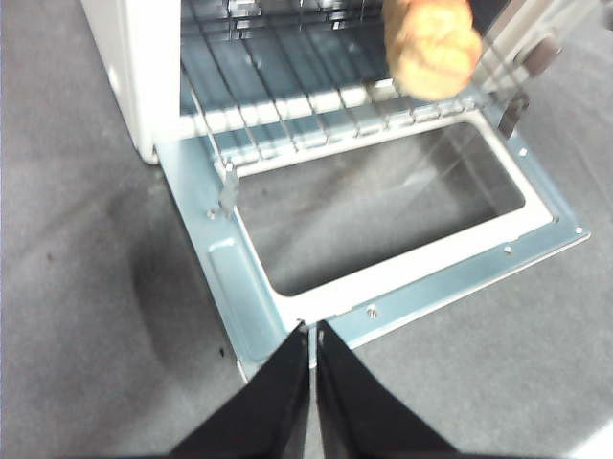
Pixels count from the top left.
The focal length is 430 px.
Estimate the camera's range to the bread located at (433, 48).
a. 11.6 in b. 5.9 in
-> a.
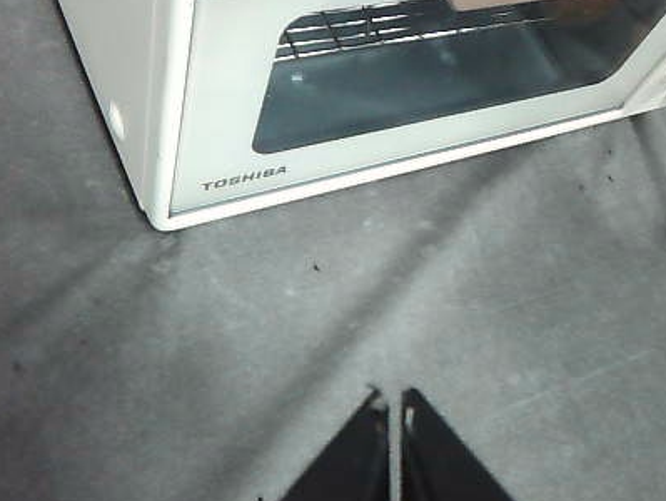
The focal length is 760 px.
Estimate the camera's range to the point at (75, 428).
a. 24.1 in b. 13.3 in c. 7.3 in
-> b.
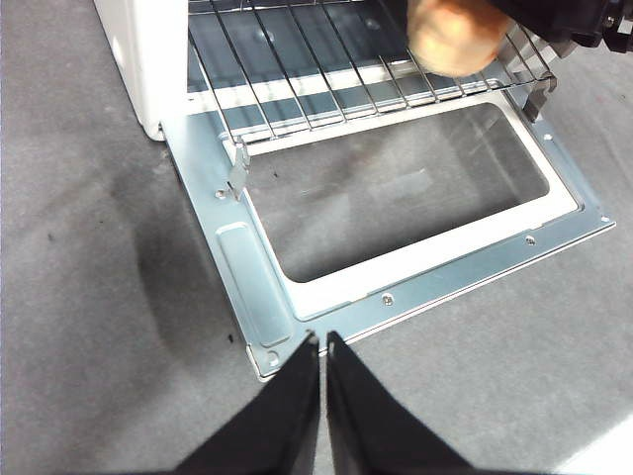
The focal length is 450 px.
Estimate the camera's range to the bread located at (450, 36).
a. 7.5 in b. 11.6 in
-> b.
